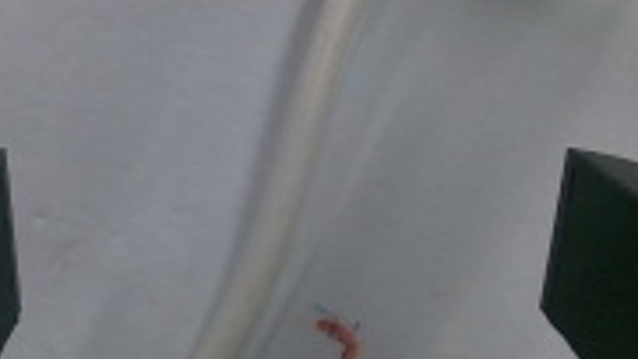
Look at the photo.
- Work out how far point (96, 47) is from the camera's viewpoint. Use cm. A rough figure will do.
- It's roughly 15cm from the lens.
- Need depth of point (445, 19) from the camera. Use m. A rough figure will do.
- Roughly 0.16m.
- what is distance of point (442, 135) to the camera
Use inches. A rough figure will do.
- That's 6in.
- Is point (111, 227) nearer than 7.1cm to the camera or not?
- no
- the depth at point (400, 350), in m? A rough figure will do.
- It's 0.15m away.
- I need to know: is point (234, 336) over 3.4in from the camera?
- yes
